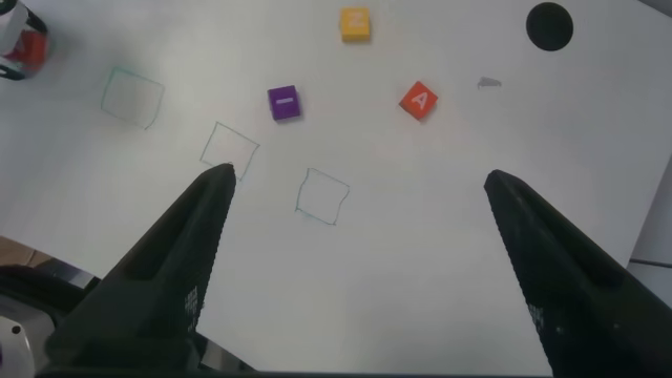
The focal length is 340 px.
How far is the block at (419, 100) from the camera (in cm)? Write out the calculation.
Physical size ≈ 3.2 cm
Edge pixels: (410, 112), (428, 89)
Size in the image = √((428 − 410)² + (112 − 89)²) = 29 px
Depth = focal length × physical size / size in the image = 340 × 3.2 / 29 = 37.5 cm
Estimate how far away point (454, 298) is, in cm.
38.2
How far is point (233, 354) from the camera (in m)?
0.36
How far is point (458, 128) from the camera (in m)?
0.39
